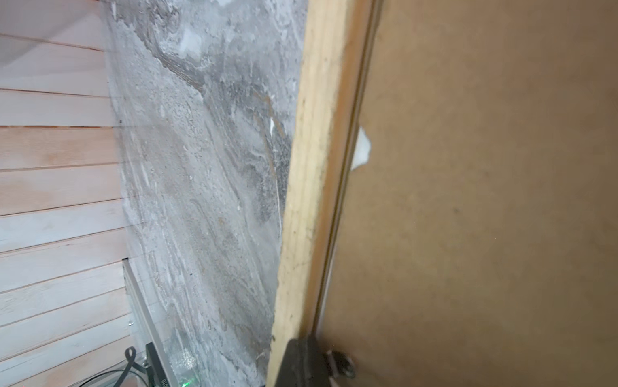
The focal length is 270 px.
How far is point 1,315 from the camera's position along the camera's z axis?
19.01 inches

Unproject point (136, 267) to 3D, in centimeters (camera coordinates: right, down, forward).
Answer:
(-28.8, 11.7, 44.8)

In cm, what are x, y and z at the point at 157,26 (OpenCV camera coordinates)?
(-11.7, -12.0, 20.8)

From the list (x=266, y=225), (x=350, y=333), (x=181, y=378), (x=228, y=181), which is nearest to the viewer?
(x=350, y=333)

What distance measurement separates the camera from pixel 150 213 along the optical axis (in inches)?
12.57

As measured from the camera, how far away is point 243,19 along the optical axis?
0.407ft

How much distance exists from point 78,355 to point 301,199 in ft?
2.674

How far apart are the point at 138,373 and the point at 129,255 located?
0.187 metres

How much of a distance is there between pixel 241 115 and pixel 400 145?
0.318ft

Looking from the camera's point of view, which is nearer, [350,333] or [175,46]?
[350,333]

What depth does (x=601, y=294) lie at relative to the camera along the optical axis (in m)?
0.045

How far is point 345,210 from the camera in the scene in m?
0.078

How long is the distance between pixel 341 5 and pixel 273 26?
0.182 ft

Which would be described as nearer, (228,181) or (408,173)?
(408,173)

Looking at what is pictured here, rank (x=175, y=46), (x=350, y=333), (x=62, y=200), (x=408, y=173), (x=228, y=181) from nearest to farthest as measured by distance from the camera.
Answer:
(x=408, y=173), (x=350, y=333), (x=228, y=181), (x=175, y=46), (x=62, y=200)

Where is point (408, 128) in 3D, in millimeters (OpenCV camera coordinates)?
(22, -14, 61)

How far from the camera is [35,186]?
0.452m

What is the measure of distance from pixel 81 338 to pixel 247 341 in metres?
0.666

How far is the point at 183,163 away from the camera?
0.211 meters

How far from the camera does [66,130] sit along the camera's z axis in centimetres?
45.1

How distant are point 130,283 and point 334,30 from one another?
63.3 centimetres

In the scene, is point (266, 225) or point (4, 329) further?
point (4, 329)

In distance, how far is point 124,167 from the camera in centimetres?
39.8
